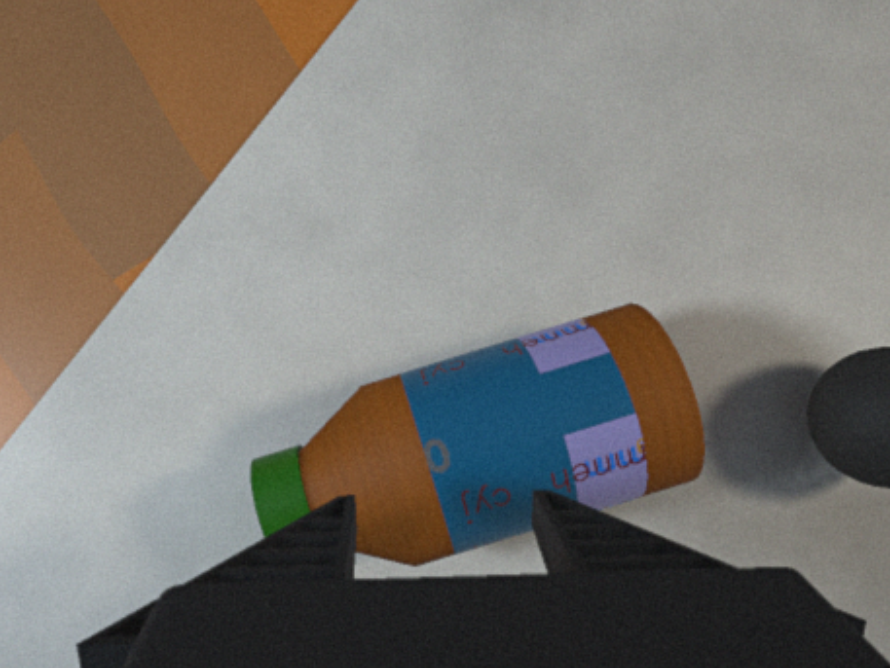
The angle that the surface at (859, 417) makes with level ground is 52 deg.
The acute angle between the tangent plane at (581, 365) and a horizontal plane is 31 deg.
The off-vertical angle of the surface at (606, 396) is 81 deg.
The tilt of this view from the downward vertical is 8 deg.
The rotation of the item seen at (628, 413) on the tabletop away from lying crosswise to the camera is 17 deg.
